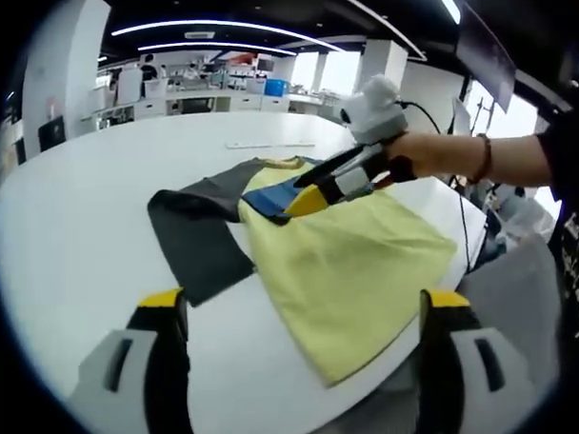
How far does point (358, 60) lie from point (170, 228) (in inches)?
253.03

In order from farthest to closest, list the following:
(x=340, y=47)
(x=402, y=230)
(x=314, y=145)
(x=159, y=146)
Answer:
(x=340, y=47), (x=314, y=145), (x=159, y=146), (x=402, y=230)

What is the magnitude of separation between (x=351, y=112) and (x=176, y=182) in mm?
333

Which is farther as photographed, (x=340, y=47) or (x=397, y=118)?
(x=340, y=47)

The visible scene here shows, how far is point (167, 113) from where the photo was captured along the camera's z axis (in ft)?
5.78

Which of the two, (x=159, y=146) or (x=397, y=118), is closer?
(x=397, y=118)

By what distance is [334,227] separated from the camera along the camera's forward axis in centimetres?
30.9

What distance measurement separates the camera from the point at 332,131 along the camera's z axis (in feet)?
2.94

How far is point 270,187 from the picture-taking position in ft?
1.22

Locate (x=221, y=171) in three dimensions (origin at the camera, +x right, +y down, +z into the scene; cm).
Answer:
(-14.6, -9.5, 40.4)

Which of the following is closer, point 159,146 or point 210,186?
point 210,186

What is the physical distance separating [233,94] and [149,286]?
2439mm

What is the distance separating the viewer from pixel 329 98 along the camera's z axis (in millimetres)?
2550

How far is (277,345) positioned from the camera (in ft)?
0.53

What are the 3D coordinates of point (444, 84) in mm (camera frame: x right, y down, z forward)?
(3612, -3119, 2863)

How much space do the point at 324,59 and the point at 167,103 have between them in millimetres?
5808

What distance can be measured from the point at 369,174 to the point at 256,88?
3.00 meters

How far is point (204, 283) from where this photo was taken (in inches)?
7.88

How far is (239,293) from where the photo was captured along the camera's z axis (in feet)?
0.65

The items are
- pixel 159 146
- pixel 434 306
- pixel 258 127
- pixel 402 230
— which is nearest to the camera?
pixel 434 306

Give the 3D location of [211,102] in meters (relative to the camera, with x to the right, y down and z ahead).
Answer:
(-1.271, -1.807, 2.660)

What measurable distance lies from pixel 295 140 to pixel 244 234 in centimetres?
49.6

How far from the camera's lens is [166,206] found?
0.28m
